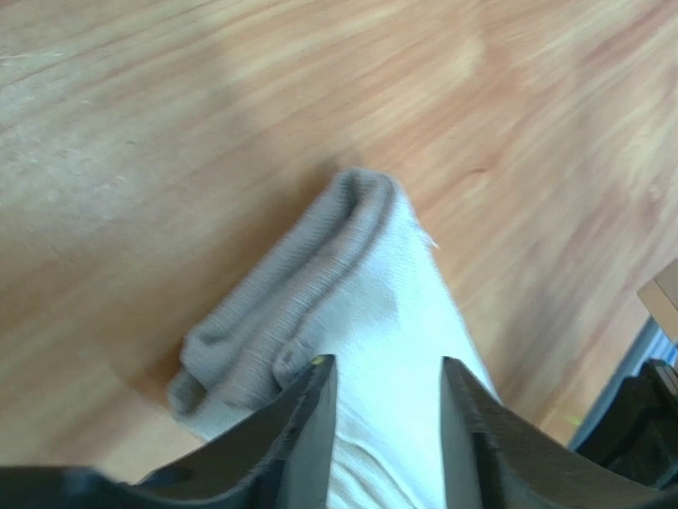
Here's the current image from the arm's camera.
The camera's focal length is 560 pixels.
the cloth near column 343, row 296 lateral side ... Left
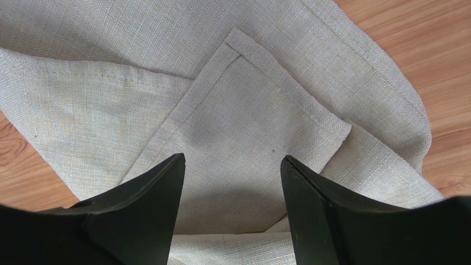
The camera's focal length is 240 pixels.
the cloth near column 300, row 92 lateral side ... Right
